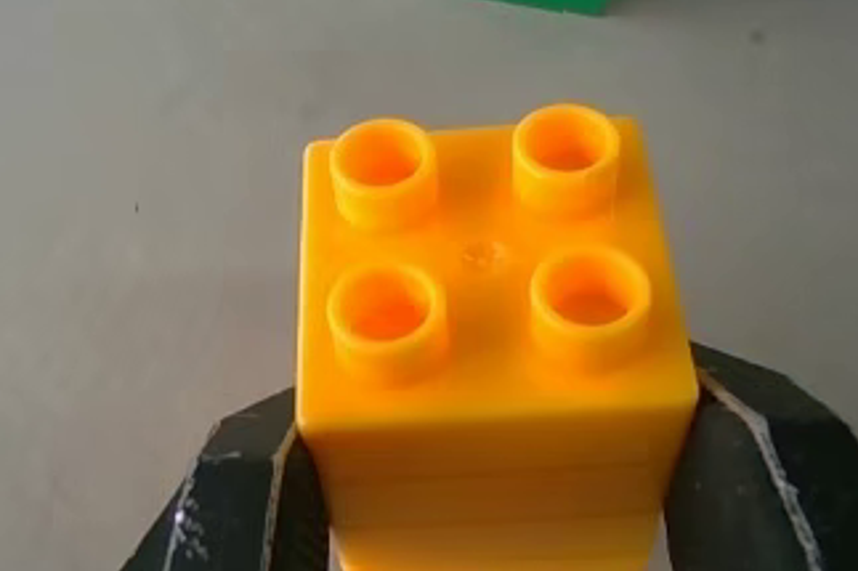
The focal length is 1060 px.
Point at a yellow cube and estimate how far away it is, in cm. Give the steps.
Pixel: (495, 367)
Edges: (297, 359), (687, 339)
Apparent size = √((687 - 297)² + (359 - 339)²) = 391 px
Actual size ≈ 3.2 cm
Depth = focal length × actual size / apparent size = 1060 × 3.2 / 391 = 8.7 cm
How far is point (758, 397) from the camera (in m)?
0.084
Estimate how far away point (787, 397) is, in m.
0.084
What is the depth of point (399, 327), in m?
0.089
